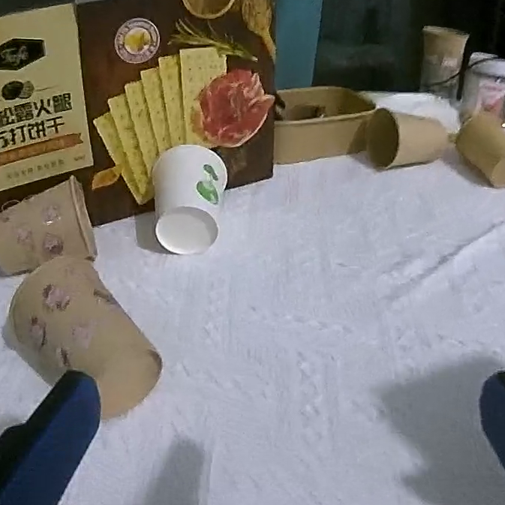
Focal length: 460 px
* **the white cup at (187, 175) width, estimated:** 5.8 cm
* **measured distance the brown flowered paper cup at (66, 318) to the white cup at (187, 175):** 18.9 cm
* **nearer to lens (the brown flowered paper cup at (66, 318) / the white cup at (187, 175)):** the brown flowered paper cup
